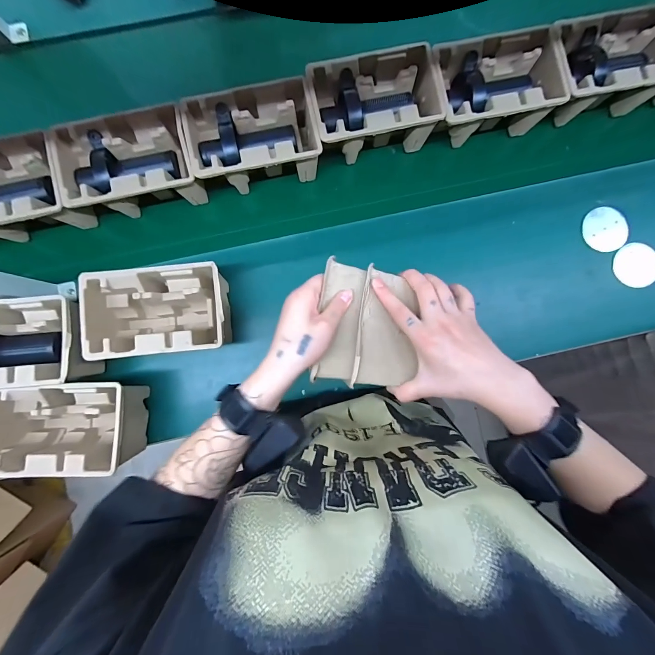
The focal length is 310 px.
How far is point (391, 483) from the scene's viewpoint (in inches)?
9.32

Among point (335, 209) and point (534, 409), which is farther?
point (335, 209)

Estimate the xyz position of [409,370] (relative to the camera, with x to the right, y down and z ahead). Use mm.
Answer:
(92, 49, 348)

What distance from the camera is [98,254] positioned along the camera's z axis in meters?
0.654

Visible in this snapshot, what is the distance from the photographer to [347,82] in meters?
0.554

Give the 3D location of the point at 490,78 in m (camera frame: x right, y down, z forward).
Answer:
(0.301, -0.458, 0.570)

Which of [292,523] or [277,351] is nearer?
[292,523]

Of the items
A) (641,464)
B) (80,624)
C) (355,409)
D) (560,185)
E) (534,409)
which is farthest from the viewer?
(641,464)

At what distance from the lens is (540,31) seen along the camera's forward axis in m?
0.559

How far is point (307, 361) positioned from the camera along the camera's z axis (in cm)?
30.7

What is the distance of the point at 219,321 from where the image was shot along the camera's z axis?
1.662 feet

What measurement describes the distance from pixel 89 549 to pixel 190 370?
1.252 ft

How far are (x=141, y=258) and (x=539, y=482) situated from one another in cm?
79.0

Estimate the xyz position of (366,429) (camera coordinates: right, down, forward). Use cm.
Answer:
(4.5, 11.6, 35.5)

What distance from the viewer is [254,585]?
17.2 cm

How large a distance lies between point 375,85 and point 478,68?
18.3 cm

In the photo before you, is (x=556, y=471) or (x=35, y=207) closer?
(x=556, y=471)

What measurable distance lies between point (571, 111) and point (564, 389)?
657 millimetres

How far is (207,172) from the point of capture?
52.9cm

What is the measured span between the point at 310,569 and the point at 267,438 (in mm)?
142

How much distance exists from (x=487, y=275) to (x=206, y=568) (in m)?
0.666

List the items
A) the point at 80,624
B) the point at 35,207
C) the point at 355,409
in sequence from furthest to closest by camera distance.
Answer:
the point at 35,207
the point at 355,409
the point at 80,624

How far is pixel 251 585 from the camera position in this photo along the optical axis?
172 mm
